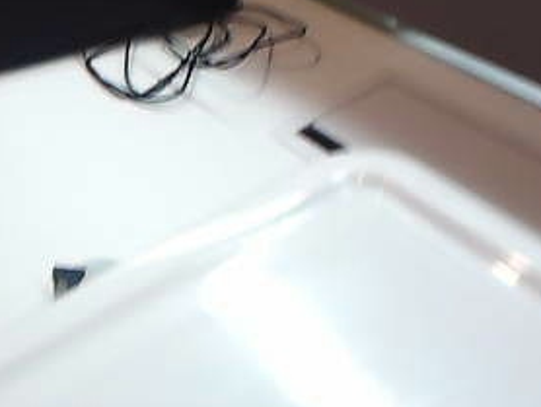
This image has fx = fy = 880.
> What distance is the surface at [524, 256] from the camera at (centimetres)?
around 52.6 centimetres
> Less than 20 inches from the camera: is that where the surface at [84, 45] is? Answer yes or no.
no
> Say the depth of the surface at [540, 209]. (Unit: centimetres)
around 55.5 centimetres
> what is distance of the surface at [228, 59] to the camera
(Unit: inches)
around 27.5 inches
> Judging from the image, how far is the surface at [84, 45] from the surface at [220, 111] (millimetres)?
around 148 millimetres
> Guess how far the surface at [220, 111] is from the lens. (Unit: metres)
around 0.645 metres
